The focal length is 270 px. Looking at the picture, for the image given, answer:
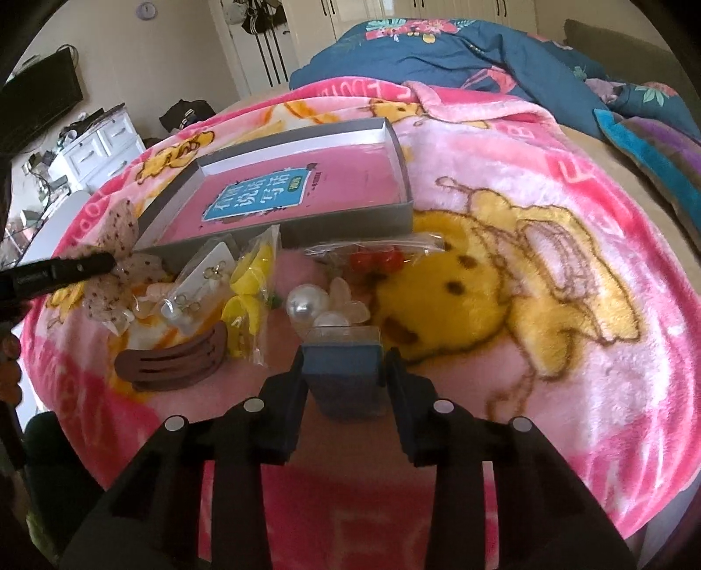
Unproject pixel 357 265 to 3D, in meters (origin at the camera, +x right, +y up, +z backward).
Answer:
(0.006, 0.014, -0.166)

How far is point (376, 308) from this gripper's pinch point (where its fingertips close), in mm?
45

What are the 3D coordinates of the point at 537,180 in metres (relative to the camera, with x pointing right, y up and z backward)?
(0.204, 0.116, -0.221)

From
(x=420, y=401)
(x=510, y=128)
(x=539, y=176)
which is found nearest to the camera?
(x=420, y=401)

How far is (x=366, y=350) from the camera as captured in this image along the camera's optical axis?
10.3cm

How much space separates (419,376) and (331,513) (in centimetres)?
7.8

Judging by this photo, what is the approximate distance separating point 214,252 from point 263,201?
0.123 m

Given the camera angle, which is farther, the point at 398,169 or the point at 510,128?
the point at 510,128

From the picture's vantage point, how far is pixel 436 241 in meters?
0.155

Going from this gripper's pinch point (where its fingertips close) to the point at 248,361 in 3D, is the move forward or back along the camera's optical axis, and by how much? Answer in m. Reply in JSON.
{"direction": "forward", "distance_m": 0.021}

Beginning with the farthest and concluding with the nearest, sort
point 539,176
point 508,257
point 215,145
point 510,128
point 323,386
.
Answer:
point 215,145 → point 510,128 → point 539,176 → point 508,257 → point 323,386

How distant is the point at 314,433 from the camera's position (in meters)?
0.118

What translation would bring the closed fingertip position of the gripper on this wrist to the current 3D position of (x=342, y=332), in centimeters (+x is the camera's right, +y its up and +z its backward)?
(-0.4, 1.8, 1.7)

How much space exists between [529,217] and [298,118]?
48.5 centimetres

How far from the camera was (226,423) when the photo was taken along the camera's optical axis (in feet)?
0.222

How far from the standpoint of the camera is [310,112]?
18.27 inches

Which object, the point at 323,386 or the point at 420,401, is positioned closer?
the point at 420,401

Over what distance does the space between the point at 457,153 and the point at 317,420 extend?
0.972ft

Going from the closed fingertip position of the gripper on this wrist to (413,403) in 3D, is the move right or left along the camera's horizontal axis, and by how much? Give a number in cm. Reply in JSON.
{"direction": "right", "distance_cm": 2.0}

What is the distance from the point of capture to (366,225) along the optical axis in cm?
17.6

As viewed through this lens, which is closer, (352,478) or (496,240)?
(352,478)

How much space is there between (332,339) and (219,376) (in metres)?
0.088

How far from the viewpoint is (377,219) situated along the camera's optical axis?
172mm

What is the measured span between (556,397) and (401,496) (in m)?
0.093

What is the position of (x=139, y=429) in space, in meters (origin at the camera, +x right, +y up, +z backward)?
(-0.148, -0.100, -0.127)

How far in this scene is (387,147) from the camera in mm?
296

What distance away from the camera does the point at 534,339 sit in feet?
0.404
